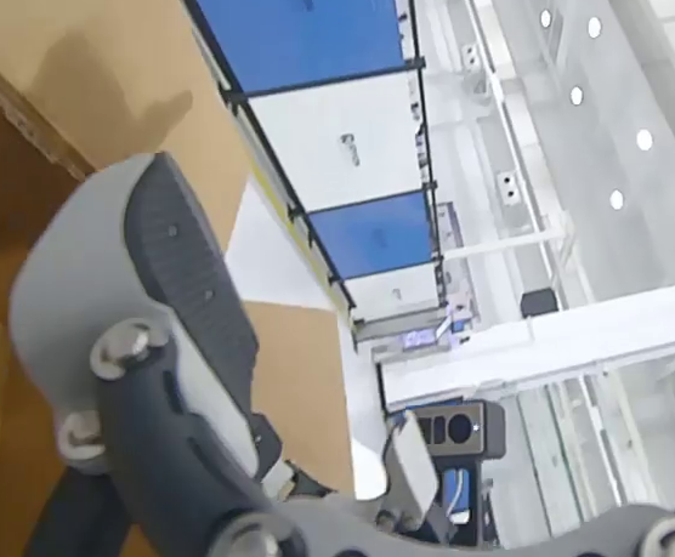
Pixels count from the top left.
Tell me the distance from the camera to the point at (327, 240). A rough figure will do.
The depth is 499 cm.
Estimate depth: the point at (319, 270). A rough figure will do.
Approximately 523 cm.
How far would I have to move to get from the point at (644, 311) to the point at (102, 49) in a straight line? A rough figure will do.
Estimated: 532 cm.
How far is the point at (102, 49) from where the picture was taken? A rough figure will do.
32 cm, roughly.
Depth to the point at (644, 311), please. A rough figure will do.
Looks like 483 cm.
Does the point at (288, 208) appear closer to the camera than the point at (249, 11) in this picture? Yes or no?
no
